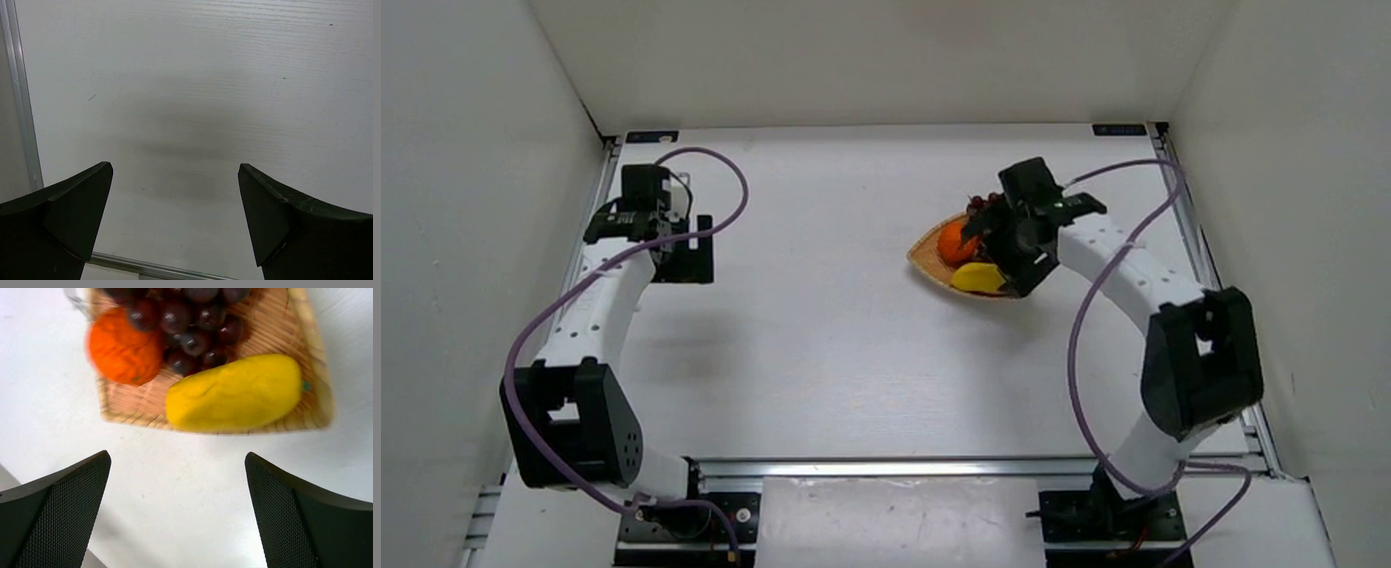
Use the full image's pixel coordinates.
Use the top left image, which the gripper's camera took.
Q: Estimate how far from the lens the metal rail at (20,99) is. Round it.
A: 30 cm
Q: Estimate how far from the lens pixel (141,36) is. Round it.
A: 24 cm
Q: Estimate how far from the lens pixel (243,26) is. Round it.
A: 23 cm
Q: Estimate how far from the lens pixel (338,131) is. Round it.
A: 25 cm
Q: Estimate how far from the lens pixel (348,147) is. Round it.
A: 25 cm
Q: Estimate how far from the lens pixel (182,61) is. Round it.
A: 25 cm
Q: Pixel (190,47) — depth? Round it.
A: 24 cm
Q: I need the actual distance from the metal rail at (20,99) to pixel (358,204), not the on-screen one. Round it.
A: 45 cm
